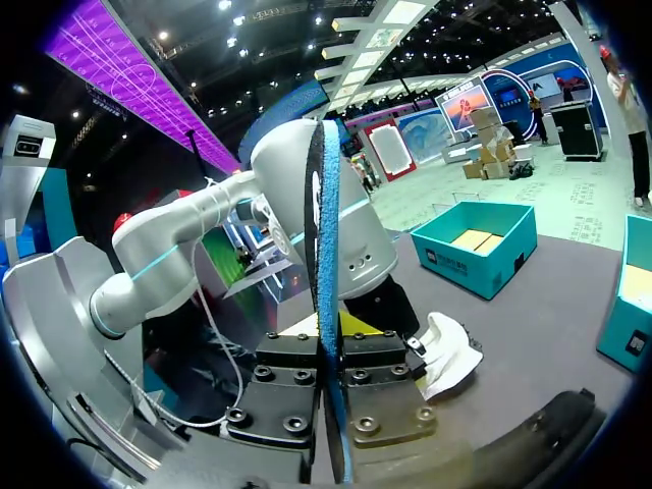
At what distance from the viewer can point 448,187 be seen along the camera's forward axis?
417.1 cm

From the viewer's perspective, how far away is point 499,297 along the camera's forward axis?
0.420 meters

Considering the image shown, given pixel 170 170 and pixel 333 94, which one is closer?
pixel 170 170

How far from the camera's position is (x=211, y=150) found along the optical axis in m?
6.976

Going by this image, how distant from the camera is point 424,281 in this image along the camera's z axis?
684 millimetres

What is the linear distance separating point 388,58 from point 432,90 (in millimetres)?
2465

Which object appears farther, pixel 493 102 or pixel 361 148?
pixel 361 148

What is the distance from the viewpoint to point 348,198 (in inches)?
7.76

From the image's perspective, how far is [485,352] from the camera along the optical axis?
0.316m

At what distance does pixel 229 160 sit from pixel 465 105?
871.6 centimetres

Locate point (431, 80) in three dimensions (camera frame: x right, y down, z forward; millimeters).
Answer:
(4100, -6263, 6468)

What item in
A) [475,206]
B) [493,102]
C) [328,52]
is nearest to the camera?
[475,206]

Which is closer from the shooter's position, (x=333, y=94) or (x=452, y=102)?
(x=452, y=102)

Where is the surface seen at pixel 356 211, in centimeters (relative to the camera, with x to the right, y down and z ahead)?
(2.3, -2.1, 19.4)

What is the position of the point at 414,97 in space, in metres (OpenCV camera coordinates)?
(3.526, -5.817, 7.337)

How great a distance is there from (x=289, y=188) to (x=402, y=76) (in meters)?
9.714

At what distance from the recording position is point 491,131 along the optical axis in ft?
9.418

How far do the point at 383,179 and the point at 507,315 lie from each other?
8140 mm

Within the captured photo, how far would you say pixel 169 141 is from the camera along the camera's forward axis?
562.6 centimetres

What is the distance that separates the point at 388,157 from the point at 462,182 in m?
4.247

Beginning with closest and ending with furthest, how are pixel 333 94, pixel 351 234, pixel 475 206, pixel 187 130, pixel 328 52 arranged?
pixel 351 234, pixel 475 206, pixel 328 52, pixel 187 130, pixel 333 94

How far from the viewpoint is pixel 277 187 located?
198mm

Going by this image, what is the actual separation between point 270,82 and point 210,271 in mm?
6330
